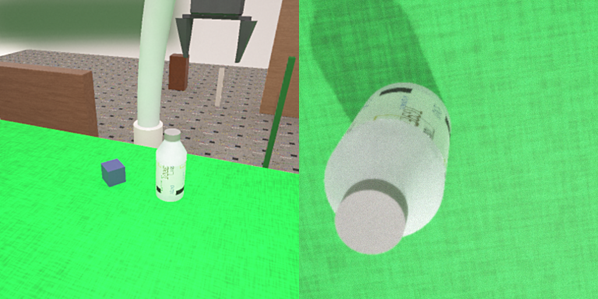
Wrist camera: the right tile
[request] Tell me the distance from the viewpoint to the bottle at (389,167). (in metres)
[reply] 0.282
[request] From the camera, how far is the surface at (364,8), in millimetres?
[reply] 378
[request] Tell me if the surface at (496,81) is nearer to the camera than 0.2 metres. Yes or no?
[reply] no
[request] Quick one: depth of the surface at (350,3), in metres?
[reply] 0.377
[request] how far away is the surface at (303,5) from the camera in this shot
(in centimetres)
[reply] 37.9
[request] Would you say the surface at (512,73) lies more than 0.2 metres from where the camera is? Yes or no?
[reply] yes
